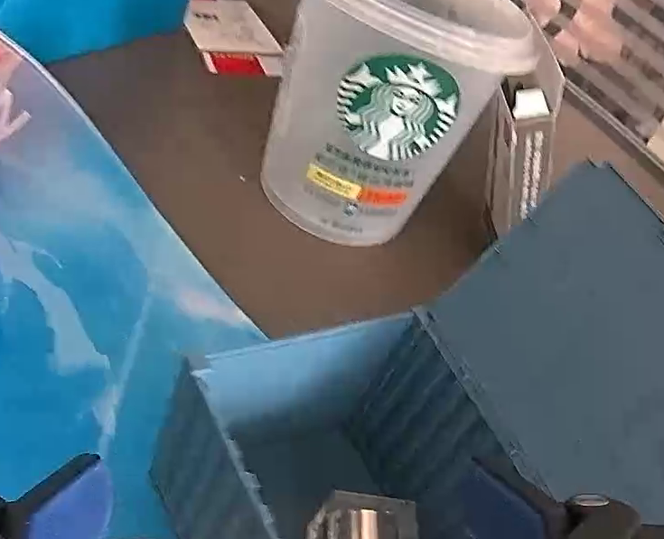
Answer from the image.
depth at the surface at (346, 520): 27 cm
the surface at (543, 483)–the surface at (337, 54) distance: 26 cm
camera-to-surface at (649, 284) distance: 23 cm
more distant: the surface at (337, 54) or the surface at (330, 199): the surface at (330, 199)
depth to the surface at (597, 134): 47 cm
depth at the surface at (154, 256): 39 cm
